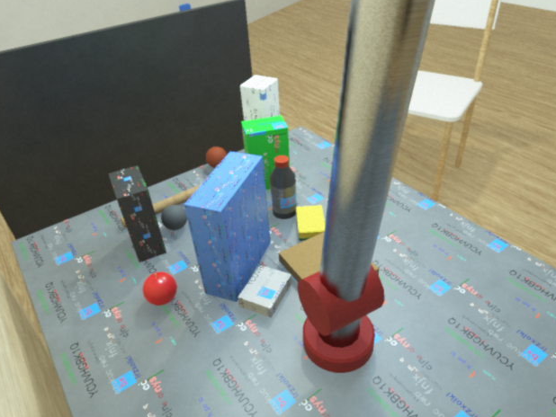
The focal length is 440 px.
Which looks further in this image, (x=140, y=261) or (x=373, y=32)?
(x=140, y=261)

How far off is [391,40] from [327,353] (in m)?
0.48

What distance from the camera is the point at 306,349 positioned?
701 millimetres

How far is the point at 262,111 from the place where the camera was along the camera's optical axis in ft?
3.60

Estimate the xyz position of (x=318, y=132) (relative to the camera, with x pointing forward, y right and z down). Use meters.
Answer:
(2.670, 0.248, -0.460)

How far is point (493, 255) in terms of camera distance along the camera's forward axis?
86.5 centimetres

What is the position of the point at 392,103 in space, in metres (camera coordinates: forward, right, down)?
(0.394, 0.103, -0.094)

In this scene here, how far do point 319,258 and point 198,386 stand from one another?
0.32 meters

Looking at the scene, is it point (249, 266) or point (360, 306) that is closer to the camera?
point (360, 306)

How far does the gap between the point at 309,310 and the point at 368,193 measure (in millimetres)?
258

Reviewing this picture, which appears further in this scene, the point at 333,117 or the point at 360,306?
the point at 333,117

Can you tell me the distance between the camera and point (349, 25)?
0.38 meters

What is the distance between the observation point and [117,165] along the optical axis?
135.0 centimetres

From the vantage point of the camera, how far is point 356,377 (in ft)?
2.22

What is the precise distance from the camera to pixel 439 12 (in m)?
1.94

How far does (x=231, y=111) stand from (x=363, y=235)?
3.555 feet

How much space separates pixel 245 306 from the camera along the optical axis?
79.2 cm
